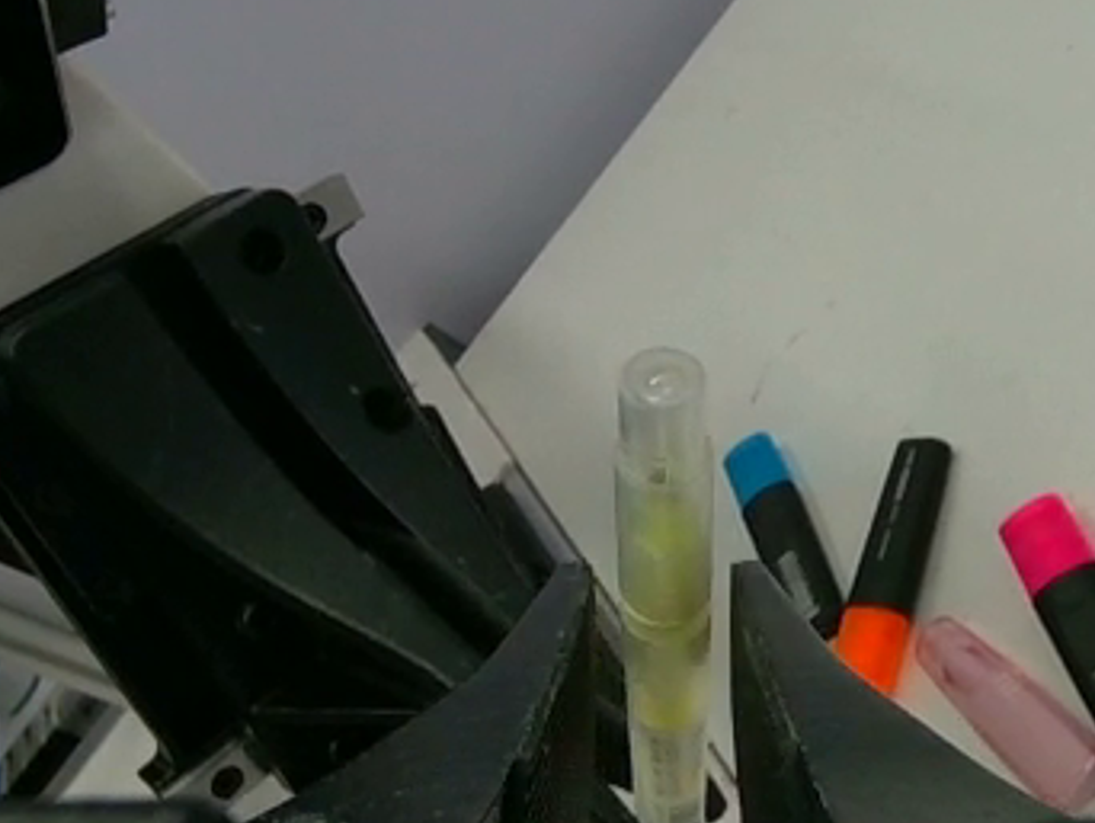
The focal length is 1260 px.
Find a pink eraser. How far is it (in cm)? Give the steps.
Pixel: (1032, 734)
Edge pixels: (980, 739), (1036, 682)
Apparent size = √((1036 - 980)² + (739 - 682)²) = 80 px
Actual size ≈ 2.6 cm
Depth = focal length · actual size / apparent size = 1260 · 2.6 / 80 = 41.0 cm
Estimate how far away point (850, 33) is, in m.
0.68
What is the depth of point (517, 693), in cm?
10.2
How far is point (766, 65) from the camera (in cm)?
72.6
